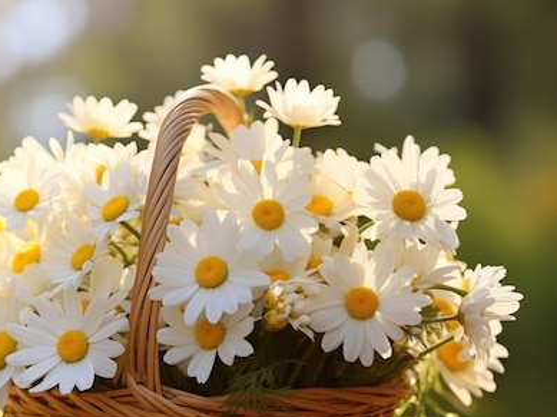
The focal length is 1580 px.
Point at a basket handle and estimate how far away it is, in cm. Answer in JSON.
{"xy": [159, 219], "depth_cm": 73.6}
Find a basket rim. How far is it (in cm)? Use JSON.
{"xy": [201, 406], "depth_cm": 73.4}
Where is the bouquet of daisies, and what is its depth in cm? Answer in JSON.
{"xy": [219, 274], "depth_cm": 71.6}
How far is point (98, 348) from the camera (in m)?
0.74
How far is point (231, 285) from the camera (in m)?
0.71
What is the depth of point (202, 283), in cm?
71.8
